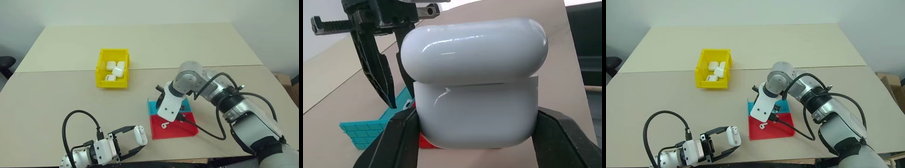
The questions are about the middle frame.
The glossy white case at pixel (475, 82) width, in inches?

About 1.9 inches across.

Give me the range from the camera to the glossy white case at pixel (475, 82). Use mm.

Roughly 77 millimetres from the viewpoint.

